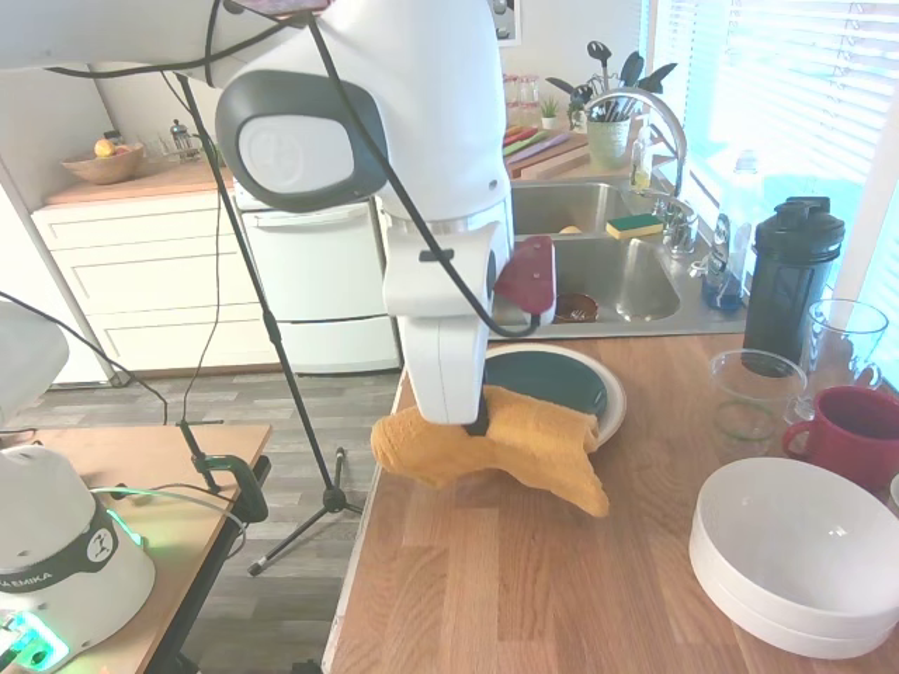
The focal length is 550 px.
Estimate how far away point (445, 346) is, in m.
0.337
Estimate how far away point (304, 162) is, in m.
0.319
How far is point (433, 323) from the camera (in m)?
0.339
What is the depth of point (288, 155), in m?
0.318
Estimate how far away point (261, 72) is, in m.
0.308
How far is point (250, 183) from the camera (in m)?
0.336
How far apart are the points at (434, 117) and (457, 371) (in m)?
0.148
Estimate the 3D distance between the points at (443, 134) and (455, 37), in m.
0.049
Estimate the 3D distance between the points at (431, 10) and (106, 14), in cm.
24.2
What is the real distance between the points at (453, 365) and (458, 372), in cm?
0.6
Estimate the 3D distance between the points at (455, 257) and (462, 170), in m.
0.052
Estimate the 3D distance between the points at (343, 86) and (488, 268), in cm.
13.0
